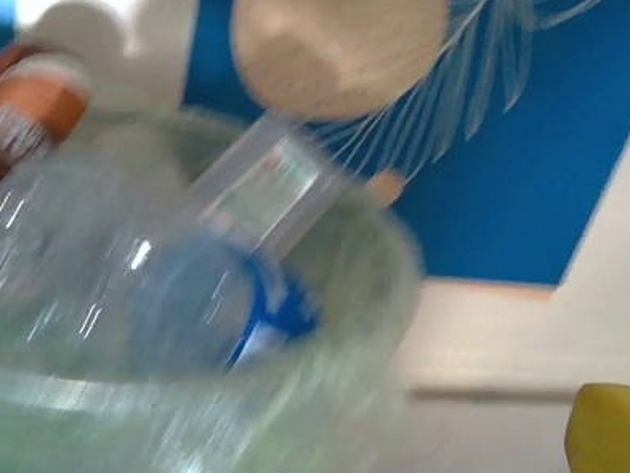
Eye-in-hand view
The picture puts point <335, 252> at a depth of 32.5 cm.
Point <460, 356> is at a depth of 69.2 cm.
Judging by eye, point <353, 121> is 52.4 cm from the camera.
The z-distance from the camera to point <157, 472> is 22.2 cm.
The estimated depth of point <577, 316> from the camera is 70.9 cm.
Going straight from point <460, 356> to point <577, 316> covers 13.3 cm.
